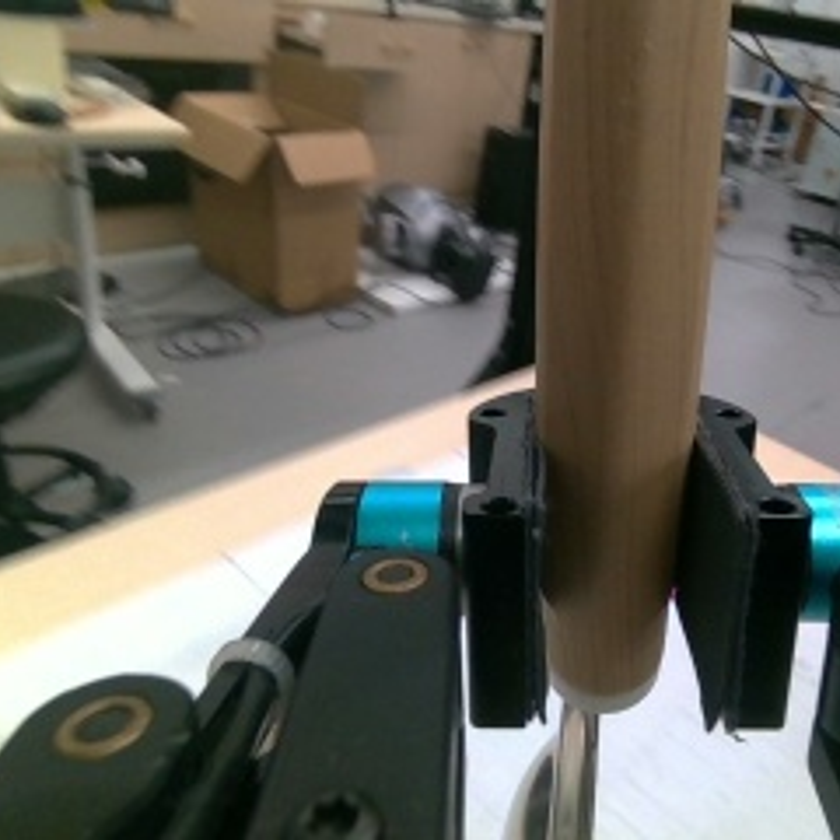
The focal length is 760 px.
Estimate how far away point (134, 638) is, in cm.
40.6
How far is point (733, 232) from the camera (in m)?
3.919
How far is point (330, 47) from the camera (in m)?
2.438
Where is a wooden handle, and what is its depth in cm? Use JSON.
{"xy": [638, 57], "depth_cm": 7.4}
